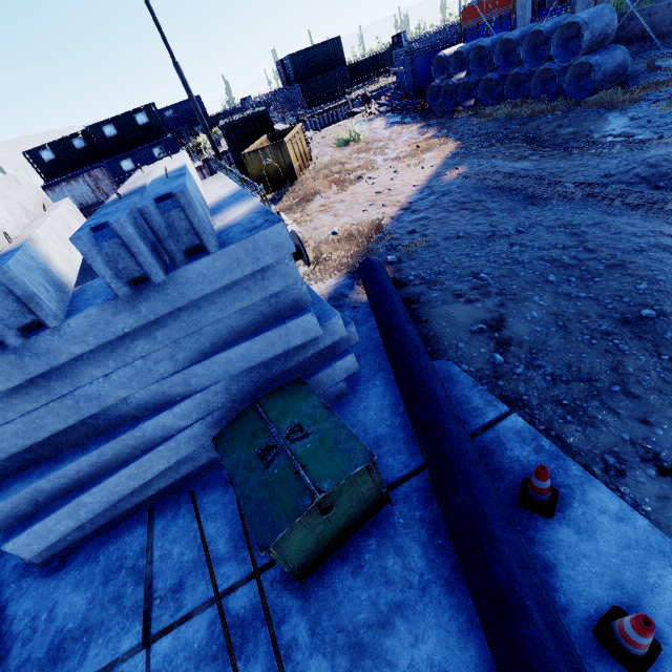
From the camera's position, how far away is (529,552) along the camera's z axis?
2629 millimetres

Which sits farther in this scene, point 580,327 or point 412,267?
point 412,267

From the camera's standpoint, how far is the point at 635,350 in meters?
3.64

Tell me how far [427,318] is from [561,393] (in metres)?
1.96

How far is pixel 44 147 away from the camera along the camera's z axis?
97.1 feet

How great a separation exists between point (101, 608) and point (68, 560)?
881mm

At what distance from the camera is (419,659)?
2.36m

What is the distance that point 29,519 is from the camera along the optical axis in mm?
3193

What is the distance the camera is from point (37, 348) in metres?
2.62

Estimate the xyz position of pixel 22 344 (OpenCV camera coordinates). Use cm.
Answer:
(-240, 7, 257)

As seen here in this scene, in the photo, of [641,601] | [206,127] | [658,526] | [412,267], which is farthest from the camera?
[206,127]

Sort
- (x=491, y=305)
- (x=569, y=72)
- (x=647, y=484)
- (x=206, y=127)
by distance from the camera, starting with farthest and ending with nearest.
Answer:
(x=206, y=127) > (x=569, y=72) > (x=491, y=305) > (x=647, y=484)

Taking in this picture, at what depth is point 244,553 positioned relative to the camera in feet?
10.7

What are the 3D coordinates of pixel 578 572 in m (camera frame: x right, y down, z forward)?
(1.77, 1.73, 2.46)

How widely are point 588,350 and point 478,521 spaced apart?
2582mm

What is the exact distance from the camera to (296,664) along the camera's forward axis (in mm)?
2531

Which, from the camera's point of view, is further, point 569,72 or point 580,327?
point 569,72

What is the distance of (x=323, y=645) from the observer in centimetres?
257

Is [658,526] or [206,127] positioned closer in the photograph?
[658,526]

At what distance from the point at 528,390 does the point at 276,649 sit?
3370 mm

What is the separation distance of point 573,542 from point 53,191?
124 feet

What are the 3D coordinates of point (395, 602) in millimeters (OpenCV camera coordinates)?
(466, 2092, 2641)

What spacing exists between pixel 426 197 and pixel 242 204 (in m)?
6.34
